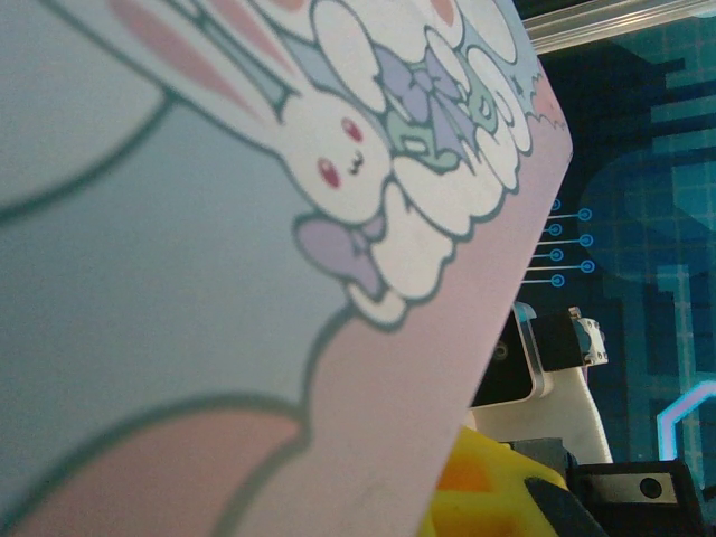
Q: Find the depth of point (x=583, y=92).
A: around 0.625 m
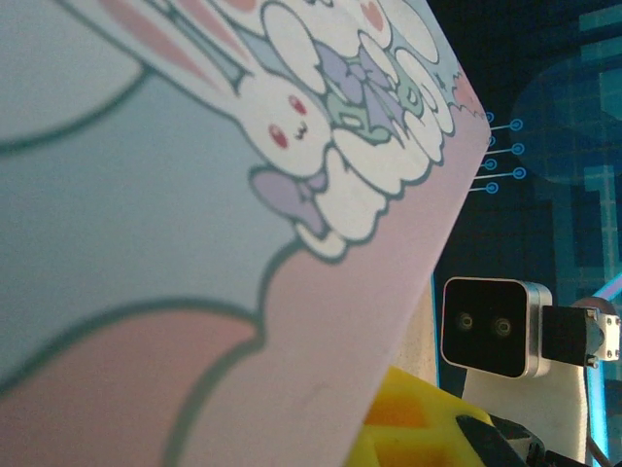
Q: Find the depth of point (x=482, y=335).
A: around 0.171 m
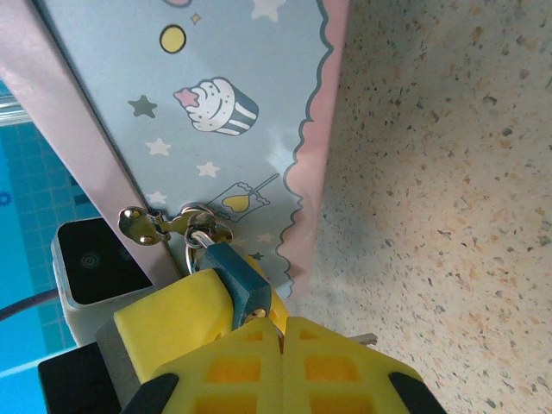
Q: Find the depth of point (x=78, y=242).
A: around 0.160 m
